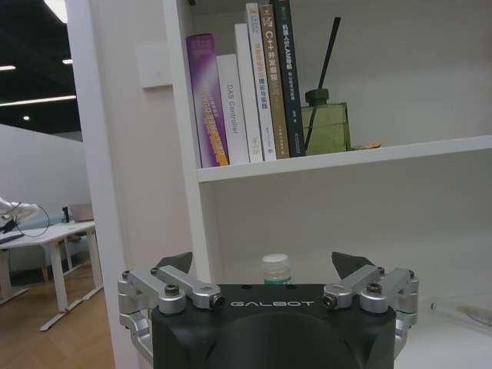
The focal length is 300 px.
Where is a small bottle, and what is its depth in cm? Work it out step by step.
Position in the image: (275, 264)
Opposite edges: (263, 270), (289, 268)
Span in the image = sqrt((289 - 263)**2 + (270 - 268)**2) = 26 px
Physical span ~ 3.8 cm
Distance from the camera = focal length * physical span / span in the image = 300 * 3.8 / 26 = 43.8 cm
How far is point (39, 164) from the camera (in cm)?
462.7
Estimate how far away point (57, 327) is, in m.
2.475
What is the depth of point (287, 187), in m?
0.655
